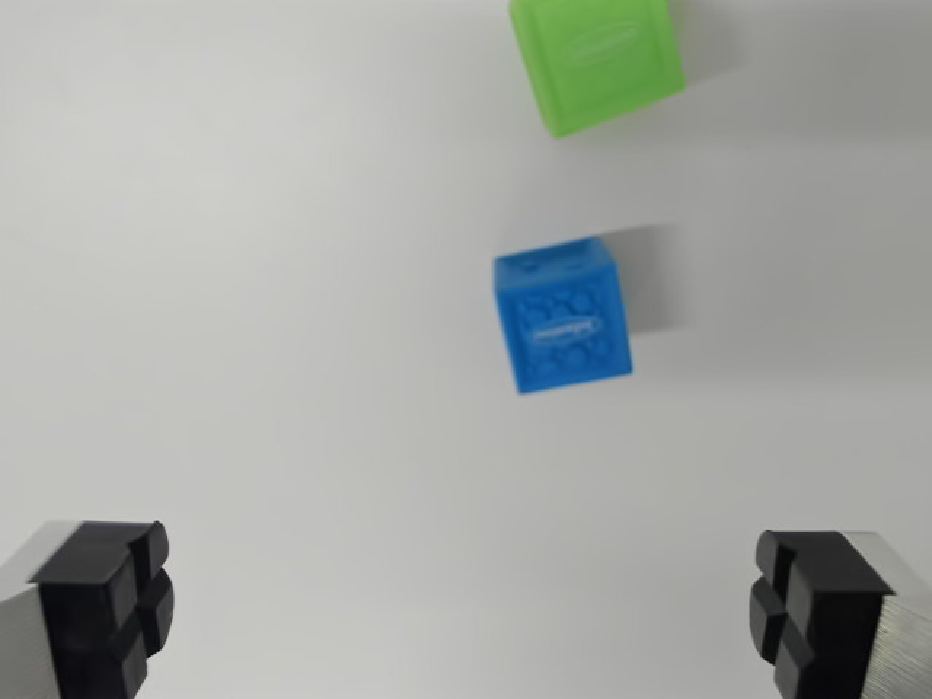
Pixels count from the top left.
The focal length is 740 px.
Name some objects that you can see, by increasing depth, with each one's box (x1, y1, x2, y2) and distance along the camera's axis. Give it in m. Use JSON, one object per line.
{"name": "green cube", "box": [511, 0, 684, 137], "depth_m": 0.284}
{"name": "blue cube", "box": [495, 237, 632, 393], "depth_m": 0.323}

